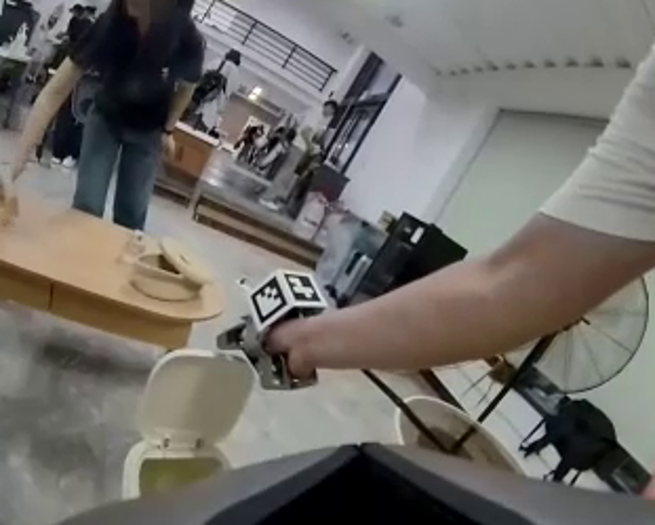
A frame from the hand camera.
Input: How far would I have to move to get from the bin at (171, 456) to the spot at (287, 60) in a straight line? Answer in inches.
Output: Best guess: 265.7 inches.
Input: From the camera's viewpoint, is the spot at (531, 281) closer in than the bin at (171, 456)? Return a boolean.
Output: true
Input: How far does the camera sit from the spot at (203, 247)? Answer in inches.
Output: It's about 101.0 inches away.
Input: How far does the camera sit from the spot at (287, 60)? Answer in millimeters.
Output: Roughly 5699 millimeters from the viewpoint.
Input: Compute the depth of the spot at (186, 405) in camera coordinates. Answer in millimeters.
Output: 517 millimeters or so.
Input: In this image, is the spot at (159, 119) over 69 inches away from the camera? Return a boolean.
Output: false
